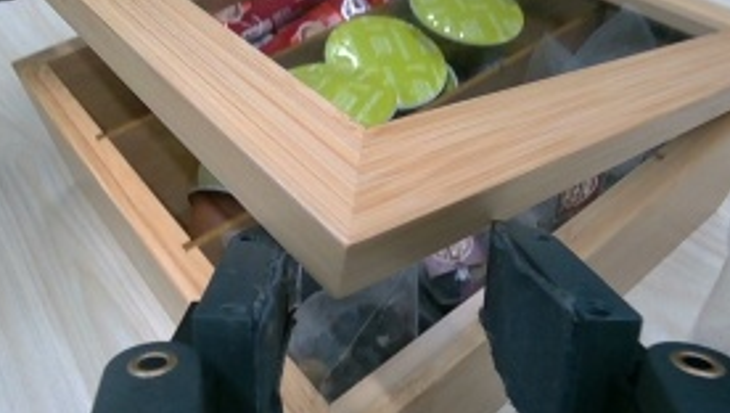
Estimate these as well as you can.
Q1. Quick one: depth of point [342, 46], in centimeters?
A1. ~24.7 cm

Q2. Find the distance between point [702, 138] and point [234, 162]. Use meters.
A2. ~0.173 m

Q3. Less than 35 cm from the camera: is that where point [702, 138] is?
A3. yep

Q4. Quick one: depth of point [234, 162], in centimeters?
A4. ~9.9 cm

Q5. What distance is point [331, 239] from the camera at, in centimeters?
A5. ~8.2 cm

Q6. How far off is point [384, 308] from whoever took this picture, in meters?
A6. ~0.166 m

